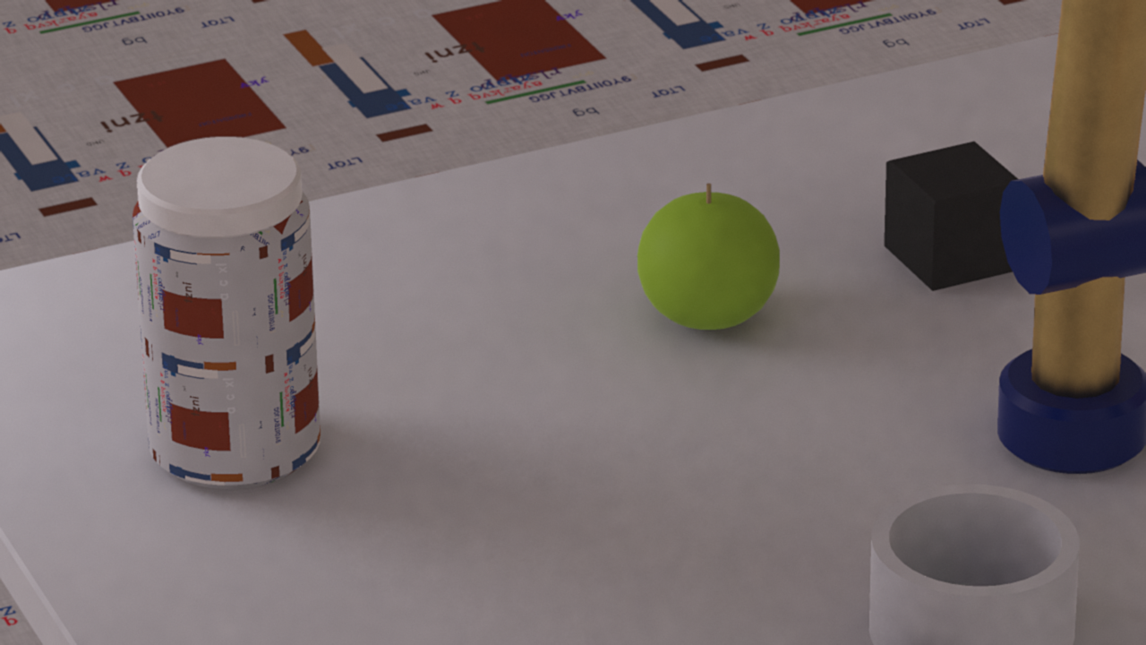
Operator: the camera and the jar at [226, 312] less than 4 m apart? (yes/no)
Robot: yes
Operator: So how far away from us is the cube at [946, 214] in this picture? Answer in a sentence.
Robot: The distance from the camera to the cube at [946, 214] is 2.21 m.
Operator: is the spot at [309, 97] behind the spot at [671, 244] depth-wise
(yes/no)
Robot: yes
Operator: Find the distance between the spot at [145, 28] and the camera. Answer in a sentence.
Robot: The distance from the camera to the spot at [145, 28] is 3.91 m.
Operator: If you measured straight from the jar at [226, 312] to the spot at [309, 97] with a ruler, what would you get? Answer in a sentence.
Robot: Measured in 3D, the distance from the jar at [226, 312] to the spot at [309, 97] is 1.79 m.
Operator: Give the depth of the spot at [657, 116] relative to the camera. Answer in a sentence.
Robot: Along the camera's viewing axis, the spot at [657, 116] is 3.75 m out.
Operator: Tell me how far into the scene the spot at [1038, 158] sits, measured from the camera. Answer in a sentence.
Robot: In this image, the depth of the spot at [1038, 158] is roughly 2.35 m.
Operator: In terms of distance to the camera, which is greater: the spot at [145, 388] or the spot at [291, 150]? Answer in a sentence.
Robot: Of the spot at [145, 388] and the spot at [291, 150], the one with the larger depth is the spot at [291, 150].
